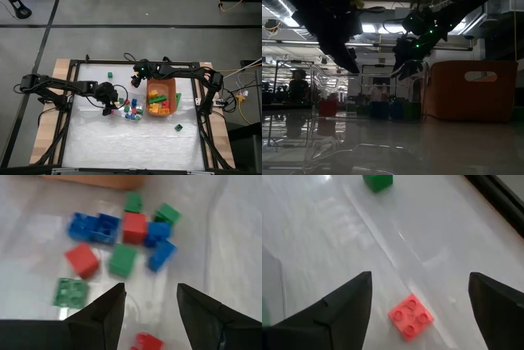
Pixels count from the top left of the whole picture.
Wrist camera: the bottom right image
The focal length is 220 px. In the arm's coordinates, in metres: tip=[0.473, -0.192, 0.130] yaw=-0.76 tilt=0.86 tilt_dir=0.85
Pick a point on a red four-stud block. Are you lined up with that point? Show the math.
Red four-stud block: at (411, 317)
Spot straight below the gripper: (415, 321)
Gap right in the picture ≈ -0.004 m
Gap up in the picture ≈ 0.004 m
Picture right, in the arm's axes = (cos(yaw), sin(yaw)) = (cos(-0.76), sin(-0.76)) = (0.725, -0.689)
Picture up, in the arm's axes = (-sin(yaw), cos(yaw)) = (0.689, 0.725)
Move = gap right * picture right + gap up * picture up = -0.004 * (0.725, -0.689) + 0.004 * (0.689, 0.725) = (0.000, 0.006) m
Target = tip + move = (0.473, -0.192) + (0.000, 0.006) = (0.473, -0.186) m
Length of the move = sqrt(0.000^2 + 0.006^2) = 0.006 m
Lined up (within 0.02 m)? 0.006 < 0.02, so yes
